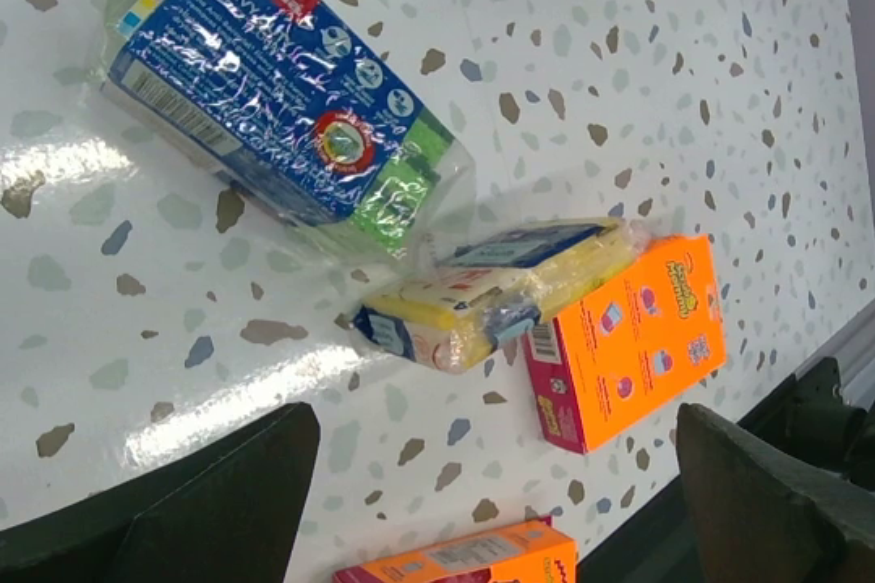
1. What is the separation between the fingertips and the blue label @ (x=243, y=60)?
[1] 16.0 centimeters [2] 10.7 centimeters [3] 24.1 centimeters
1
